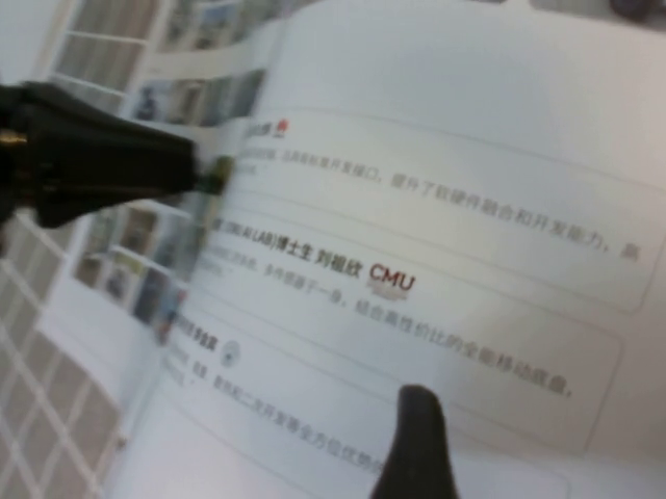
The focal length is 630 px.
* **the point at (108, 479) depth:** 31 cm
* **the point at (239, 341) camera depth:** 23 cm
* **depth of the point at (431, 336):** 18 cm
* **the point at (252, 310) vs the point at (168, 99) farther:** The point at (168, 99)
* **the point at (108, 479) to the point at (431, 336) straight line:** 21 cm
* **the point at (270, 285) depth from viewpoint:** 22 cm
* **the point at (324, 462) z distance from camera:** 19 cm
